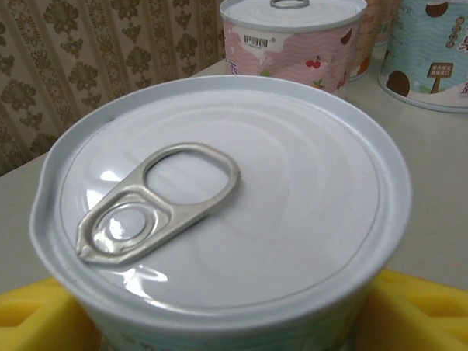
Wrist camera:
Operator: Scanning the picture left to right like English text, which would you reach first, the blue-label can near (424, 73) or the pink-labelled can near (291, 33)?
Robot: the pink-labelled can
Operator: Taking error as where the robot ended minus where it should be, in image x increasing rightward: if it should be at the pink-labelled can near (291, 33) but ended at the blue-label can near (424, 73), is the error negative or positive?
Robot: positive
